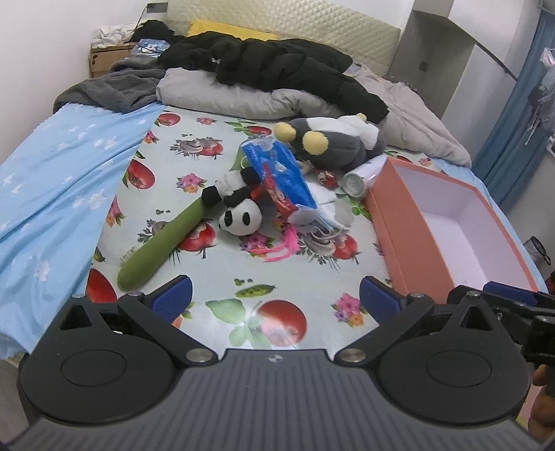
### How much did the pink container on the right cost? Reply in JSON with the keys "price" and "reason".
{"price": null, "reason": "I can't tell the price of the pink container from a photo."}

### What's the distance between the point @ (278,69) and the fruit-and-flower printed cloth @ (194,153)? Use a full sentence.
Measured point to point, the point @ (278,69) and the fruit-and-flower printed cloth @ (194,153) are 0.412 m apart.

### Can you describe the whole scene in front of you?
A bed with a fruit-and-flower printed cover has soft toys and other colourful items gathered near its middle, and black and grey bedding is bunched up at the far end. A pink container with a pale inside stands on the right, near a blue curtain. My black gripper fingers reach in from the bottom, and part of a person's hand shows at the right edge.

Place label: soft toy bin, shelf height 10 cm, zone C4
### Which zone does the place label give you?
Zone C4

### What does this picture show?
It shows a bed covered with a fruit-and-flower printed cloth, with a pile of soft toys and other items on it and my black gripper at the bottom of the view.

